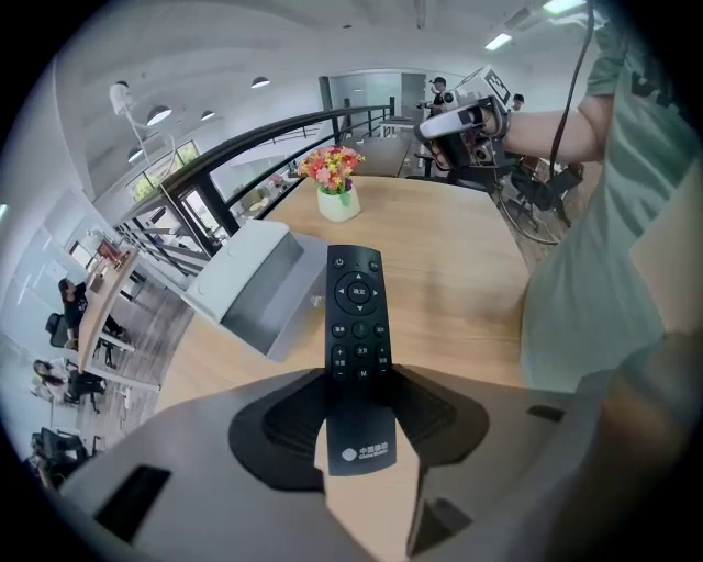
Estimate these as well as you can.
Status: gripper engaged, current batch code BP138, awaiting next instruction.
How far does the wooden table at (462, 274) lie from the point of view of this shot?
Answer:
About 31.8 cm
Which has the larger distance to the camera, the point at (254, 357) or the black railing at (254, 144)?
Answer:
The black railing at (254, 144)
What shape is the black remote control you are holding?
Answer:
Long and rectangular
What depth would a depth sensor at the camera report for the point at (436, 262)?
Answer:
About 34.2 cm
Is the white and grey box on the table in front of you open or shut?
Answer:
Open
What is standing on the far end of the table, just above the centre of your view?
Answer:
Colourful flowers in a white pot
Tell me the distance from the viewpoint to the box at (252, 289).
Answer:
About 30.3 cm
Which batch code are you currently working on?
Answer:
The current batch code is BP138.
